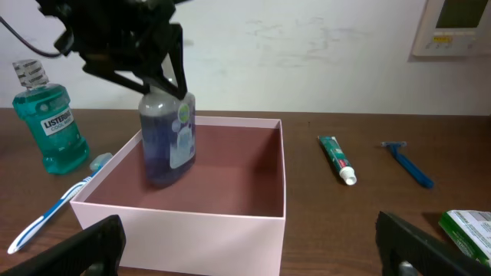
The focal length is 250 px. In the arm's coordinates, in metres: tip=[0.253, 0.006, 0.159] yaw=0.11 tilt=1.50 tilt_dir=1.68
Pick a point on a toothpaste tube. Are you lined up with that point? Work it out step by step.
Toothpaste tube: pixel (327, 141)
Going straight down, the gripper lands: below the picture
Gap right in the picture: about 0.156 m
Gap up in the picture: about 0.341 m
Picture right, in the arm's axes = (cos(yaw), sin(yaw)) = (cos(0.11), sin(0.11)) = (0.994, 0.110)
Picture up, in the arm's axes = (-sin(yaw), cos(yaw)) = (-0.110, 0.994)
Move = gap right * picture right + gap up * picture up = 0.156 * (0.994, 0.110) + 0.341 * (-0.110, 0.994) = (0.118, 0.356) m
Goal = tip + move = (0.253, 0.006) + (0.118, 0.356) = (0.371, 0.362) m
Distance to move = sqrt(0.118^2 + 0.356^2) = 0.375 m
Lined up (within 0.02 m)? 0.375 >= 0.02, so no
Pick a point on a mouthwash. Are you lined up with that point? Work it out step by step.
Mouthwash: pixel (41, 107)
Going straight down, the gripper lands: below the picture
Gap right in the picture: about -0.296 m
Gap up in the picture: about 0.269 m
Picture right, in the arm's axes = (cos(yaw), sin(yaw)) = (cos(0.11), sin(0.11)) = (0.994, 0.110)
Picture up, in the arm's axes = (-sin(yaw), cos(yaw)) = (-0.110, 0.994)
Move = gap right * picture right + gap up * picture up = -0.296 * (0.994, 0.110) + 0.269 * (-0.110, 0.994) = (-0.324, 0.235) m
Goal = tip + move = (0.253, 0.006) + (-0.324, 0.235) = (-0.071, 0.241) m
Distance to move = sqrt((-0.324)^2 + 0.235^2) = 0.400 m
Lined up (within 0.02 m)? 0.400 >= 0.02, so no
